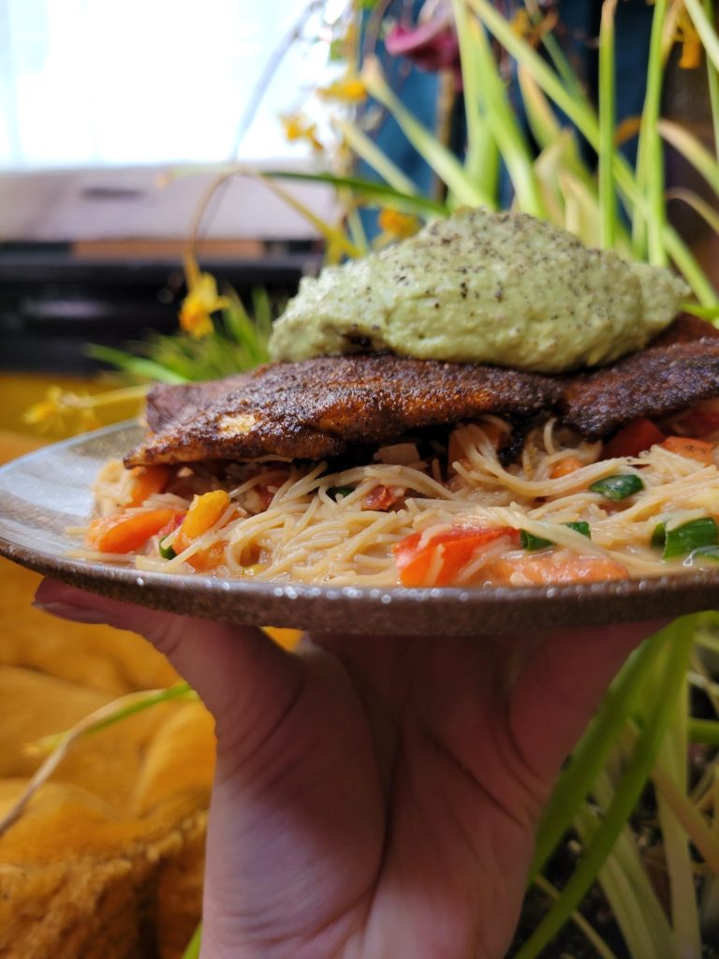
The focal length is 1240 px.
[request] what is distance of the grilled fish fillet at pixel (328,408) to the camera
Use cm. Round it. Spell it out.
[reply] twenty-eight centimetres
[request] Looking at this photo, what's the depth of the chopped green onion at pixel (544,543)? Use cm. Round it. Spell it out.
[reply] twenty-six centimetres
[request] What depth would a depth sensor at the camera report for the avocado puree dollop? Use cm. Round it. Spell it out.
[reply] thirty centimetres
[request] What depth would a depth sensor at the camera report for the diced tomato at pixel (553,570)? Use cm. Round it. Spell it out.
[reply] twenty-five centimetres
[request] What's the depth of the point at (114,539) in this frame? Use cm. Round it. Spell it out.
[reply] twenty-nine centimetres
